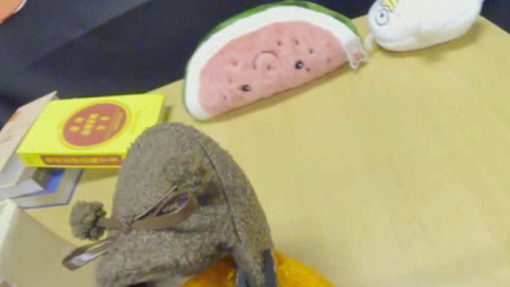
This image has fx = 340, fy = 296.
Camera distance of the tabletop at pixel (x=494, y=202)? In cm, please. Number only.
28.2

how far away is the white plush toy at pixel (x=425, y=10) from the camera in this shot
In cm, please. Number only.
47.4

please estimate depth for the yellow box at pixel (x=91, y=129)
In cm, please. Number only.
54.3

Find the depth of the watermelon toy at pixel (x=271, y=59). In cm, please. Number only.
52.2

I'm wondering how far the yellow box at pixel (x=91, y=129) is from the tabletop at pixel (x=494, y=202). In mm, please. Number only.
609

